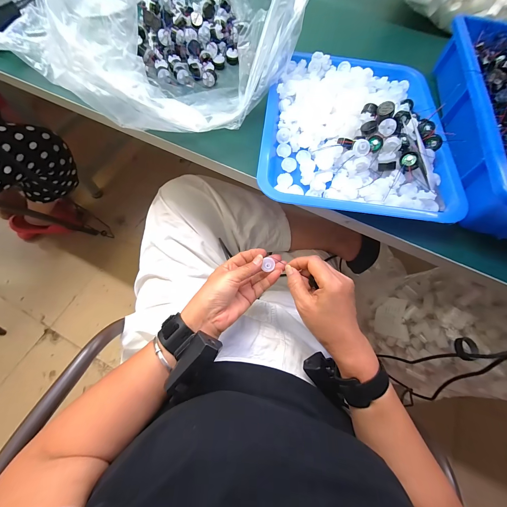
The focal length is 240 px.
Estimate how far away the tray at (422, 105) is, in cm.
34.7
